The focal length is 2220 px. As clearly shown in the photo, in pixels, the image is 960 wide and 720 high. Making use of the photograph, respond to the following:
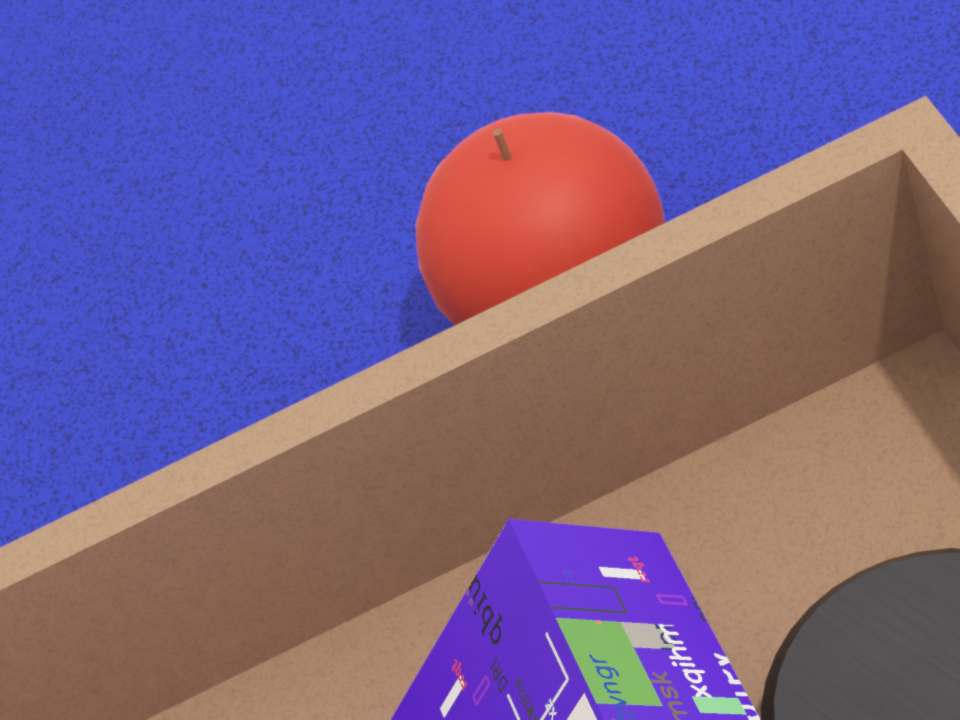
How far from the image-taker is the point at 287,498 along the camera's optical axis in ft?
1.863

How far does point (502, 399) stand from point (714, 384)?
62 millimetres

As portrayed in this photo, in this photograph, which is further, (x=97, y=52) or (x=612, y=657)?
(x=97, y=52)

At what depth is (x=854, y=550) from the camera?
1.882ft

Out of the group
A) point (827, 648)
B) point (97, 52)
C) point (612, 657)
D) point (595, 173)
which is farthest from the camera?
point (97, 52)

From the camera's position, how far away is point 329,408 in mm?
561

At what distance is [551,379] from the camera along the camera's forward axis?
0.571 m

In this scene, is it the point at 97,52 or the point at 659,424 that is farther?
the point at 97,52

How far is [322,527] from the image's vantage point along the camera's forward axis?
1.901 ft

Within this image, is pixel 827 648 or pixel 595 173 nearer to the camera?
pixel 827 648

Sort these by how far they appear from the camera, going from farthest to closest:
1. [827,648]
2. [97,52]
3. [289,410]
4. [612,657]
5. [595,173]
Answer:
1. [97,52]
2. [595,173]
3. [289,410]
4. [827,648]
5. [612,657]

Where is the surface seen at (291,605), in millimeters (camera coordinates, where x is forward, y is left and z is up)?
(596, 51, -66)

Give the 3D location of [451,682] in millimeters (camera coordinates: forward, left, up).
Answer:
(505, 6, -73)

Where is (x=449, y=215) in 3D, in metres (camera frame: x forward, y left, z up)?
(0.613, 0.008, 0.040)

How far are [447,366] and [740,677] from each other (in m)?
0.108

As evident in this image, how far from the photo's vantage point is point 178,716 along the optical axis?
23.83 inches

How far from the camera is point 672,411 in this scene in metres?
0.595

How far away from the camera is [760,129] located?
0.684m

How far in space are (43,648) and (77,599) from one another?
19mm

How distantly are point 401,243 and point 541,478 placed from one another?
13.1cm

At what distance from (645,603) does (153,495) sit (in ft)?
0.457

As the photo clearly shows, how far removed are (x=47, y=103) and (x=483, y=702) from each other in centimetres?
38.3

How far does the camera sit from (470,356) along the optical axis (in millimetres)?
557
